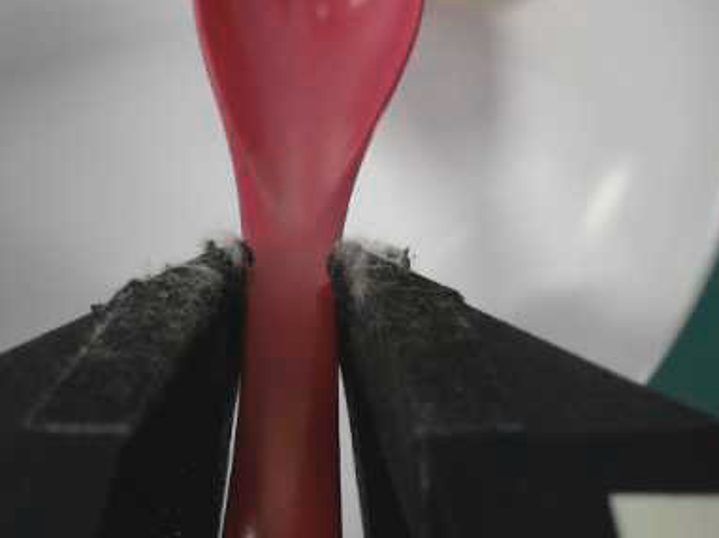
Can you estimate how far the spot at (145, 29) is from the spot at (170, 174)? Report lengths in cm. Roughly 2.9 cm
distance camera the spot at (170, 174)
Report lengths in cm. Roughly 23.9 cm
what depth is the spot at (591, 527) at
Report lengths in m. Roughly 0.078 m
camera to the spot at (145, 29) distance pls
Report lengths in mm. Roughly 235 mm
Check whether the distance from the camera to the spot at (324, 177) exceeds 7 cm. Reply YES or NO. YES
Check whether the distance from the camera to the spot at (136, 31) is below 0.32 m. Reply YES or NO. YES
